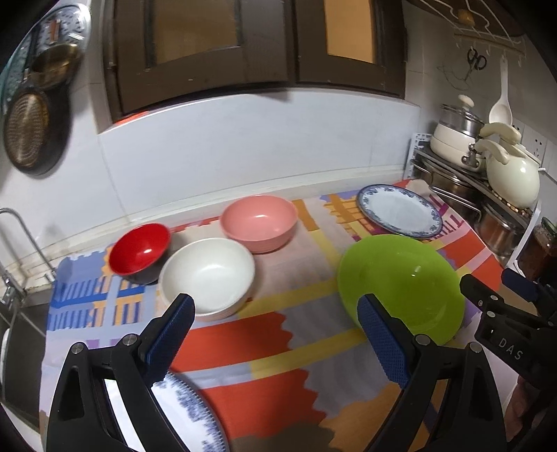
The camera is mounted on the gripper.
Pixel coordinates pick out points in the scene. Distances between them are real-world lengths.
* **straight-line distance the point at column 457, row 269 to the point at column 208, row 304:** 16.8 inches
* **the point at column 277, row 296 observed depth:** 11.2 inches
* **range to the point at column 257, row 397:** 7.0 inches
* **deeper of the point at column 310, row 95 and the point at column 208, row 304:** The point at column 310, row 95
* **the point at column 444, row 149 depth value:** 14.1 inches
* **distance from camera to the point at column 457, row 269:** 11.2 inches
